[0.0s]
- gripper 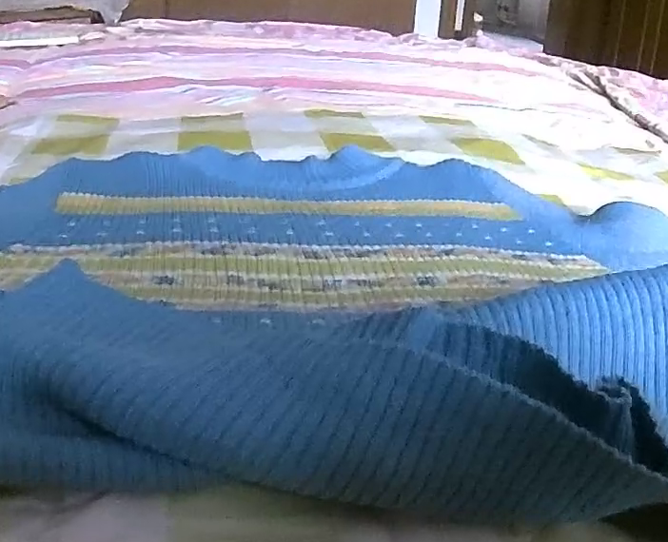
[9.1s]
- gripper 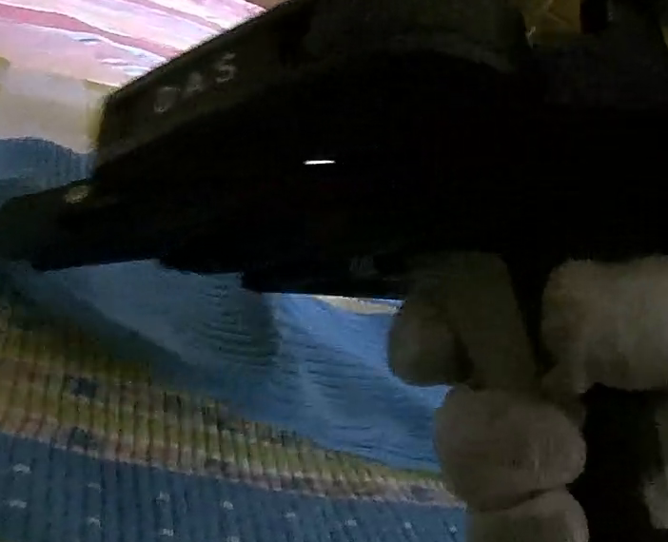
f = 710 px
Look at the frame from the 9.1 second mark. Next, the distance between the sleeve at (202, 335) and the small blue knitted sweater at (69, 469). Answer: Around 0.08 metres.
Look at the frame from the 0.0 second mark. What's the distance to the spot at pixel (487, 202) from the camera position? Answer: Depth: 0.47 metres.
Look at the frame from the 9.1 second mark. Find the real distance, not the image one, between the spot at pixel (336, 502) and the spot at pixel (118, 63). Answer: It's about 0.47 metres.
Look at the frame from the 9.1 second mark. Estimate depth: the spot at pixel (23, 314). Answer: About 0.23 metres.
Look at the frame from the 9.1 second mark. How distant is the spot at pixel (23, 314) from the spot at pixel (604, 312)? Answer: roughly 0.19 metres
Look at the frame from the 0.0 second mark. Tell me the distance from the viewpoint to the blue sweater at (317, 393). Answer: Estimated at 0.22 metres.
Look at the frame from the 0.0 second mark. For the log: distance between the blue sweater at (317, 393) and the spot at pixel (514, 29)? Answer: ~5.71 metres
